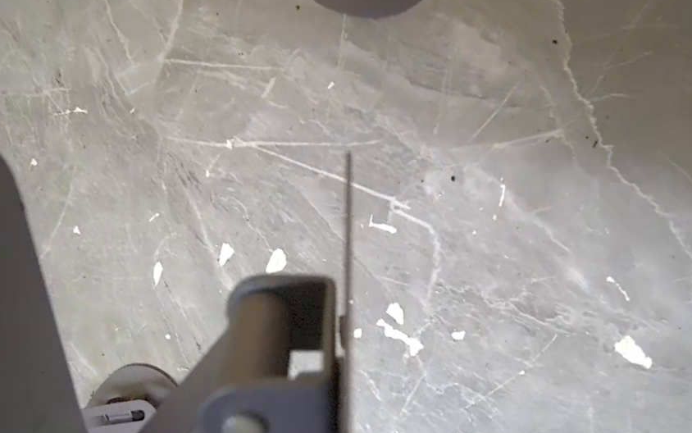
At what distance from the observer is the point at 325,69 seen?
11.20 inches

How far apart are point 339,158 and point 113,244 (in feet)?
0.460

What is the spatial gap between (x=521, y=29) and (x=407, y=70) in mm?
51

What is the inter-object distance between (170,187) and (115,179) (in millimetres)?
37

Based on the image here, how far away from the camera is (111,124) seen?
320 mm

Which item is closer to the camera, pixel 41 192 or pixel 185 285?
pixel 185 285

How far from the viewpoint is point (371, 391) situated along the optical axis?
0.260 m

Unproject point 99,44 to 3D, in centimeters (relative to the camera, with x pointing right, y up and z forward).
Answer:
(-14.1, 9.0, 32.8)

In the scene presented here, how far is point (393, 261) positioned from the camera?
0.866 feet

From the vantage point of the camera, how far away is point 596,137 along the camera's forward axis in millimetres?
244

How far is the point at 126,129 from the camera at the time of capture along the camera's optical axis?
0.317 metres

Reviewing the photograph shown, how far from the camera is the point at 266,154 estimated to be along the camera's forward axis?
0.949 ft

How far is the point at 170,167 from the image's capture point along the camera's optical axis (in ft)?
1.002

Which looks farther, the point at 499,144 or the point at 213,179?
the point at 213,179

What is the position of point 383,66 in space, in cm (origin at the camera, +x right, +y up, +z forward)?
(1.8, 6.5, 27.6)

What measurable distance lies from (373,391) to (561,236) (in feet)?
0.351

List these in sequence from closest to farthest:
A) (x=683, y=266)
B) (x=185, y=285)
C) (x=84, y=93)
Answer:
(x=683, y=266)
(x=185, y=285)
(x=84, y=93)

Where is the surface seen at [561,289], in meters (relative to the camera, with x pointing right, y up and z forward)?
(0.093, -0.031, 0.241)

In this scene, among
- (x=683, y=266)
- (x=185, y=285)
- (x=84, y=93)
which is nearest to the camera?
(x=683, y=266)

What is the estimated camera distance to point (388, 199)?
0.268m

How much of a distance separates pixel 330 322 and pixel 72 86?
304 mm

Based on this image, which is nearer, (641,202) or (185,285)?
(641,202)
